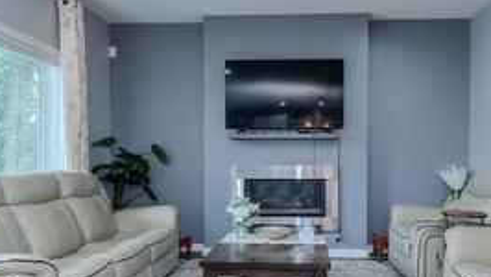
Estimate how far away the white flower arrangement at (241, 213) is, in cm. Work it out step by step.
Opposite edges: (243, 196), (243, 229)
Actual size ≈ 24.7 cm
Apparent size = 229 - 196 = 33 px
Focal length ≈ 450 px
Distance from the camera = focal length * actual size / apparent size = 450 * 24.7 / 33 = 336.8 cm
